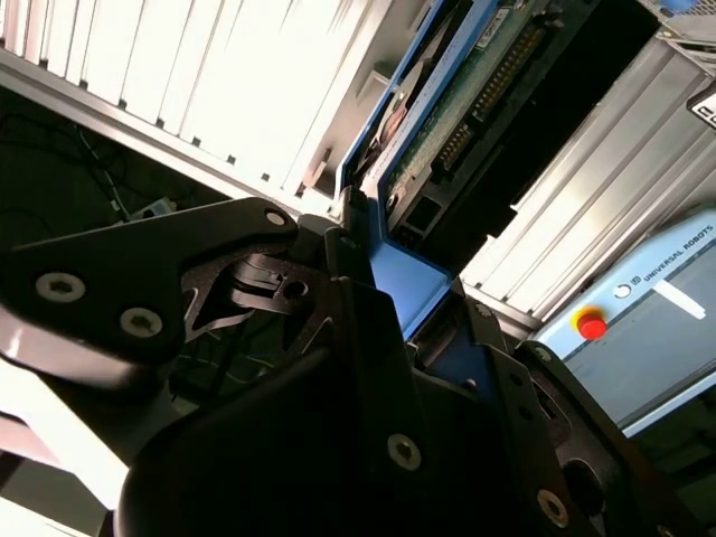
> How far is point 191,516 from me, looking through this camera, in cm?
I'd say 5.3 cm.
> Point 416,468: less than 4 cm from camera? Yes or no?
no
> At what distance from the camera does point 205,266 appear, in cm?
Roughly 8.9 cm from the viewpoint.
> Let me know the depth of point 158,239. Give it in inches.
It's 3.3 in away.
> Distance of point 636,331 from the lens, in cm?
Close to 51.8 cm.
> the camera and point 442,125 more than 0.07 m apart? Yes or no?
yes
